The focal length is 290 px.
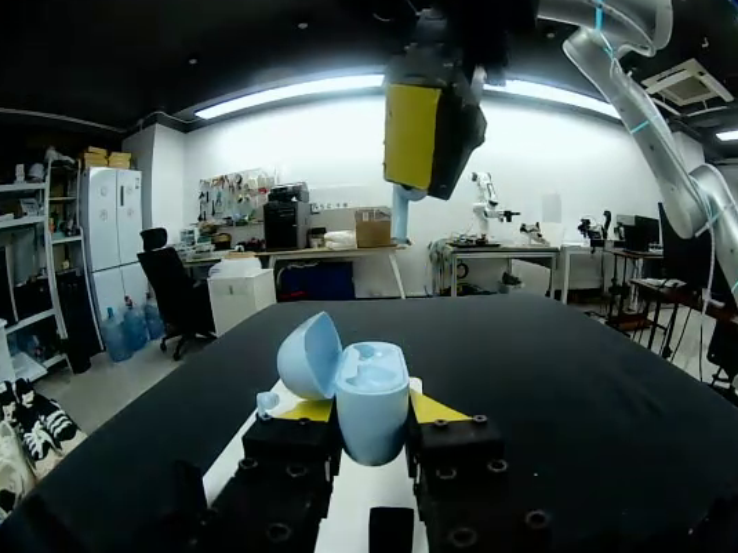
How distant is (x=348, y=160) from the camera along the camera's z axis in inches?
117.51

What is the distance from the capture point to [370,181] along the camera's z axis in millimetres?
2988

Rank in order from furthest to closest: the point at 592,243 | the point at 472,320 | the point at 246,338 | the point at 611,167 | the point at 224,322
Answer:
the point at 611,167 > the point at 592,243 > the point at 224,322 > the point at 472,320 > the point at 246,338

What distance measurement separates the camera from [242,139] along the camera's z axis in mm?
3087

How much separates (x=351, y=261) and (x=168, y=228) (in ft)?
7.773

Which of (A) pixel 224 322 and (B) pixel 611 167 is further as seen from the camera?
(B) pixel 611 167

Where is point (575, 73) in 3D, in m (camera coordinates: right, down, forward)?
(2.311, -2.329, 2.050)

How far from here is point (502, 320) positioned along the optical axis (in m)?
0.481

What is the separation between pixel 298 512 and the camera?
0.051 metres

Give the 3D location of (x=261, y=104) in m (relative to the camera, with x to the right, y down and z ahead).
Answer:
(-1.339, -2.130, 2.967)

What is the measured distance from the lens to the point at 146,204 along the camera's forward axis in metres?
2.668

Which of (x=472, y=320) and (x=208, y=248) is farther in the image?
(x=208, y=248)

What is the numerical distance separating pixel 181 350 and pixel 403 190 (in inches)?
108.45

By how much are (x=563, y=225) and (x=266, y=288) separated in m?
3.030

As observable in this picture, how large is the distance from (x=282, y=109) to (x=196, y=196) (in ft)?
5.115

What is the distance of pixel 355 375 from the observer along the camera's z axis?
100mm

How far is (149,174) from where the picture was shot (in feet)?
8.586

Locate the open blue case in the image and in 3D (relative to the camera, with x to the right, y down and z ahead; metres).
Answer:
(356, 385), at (-0.004, 0.037, 0.094)
